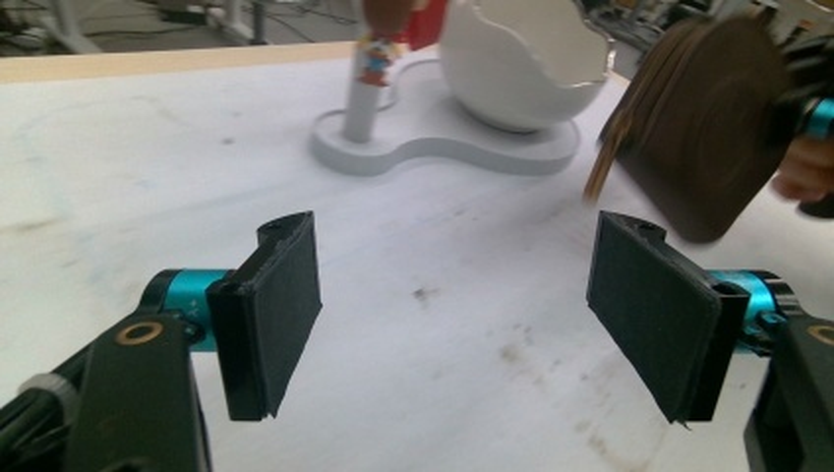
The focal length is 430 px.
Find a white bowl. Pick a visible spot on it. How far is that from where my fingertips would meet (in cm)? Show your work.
Where the fingertips would meet: pixel (453, 264), depth ≈ 11.4 cm
White bowl: pixel (526, 56), depth ≈ 28.0 cm
Forward = object depth − fingertip depth = 28.0 − 11.4 = 16.6 cm
Right of the fingertips ≈ 6.2 cm
Down from the fingertips ≈ -12.6 cm
Distance = √(forward² + right² + down²) = √(16.6² + 6.2² + (-12.6)²) = 21.7 cm
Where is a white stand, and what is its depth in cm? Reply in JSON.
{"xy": [423, 124], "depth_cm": 31.7}
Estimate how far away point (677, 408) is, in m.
0.077
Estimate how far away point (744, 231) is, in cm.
36.3
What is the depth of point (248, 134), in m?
0.276
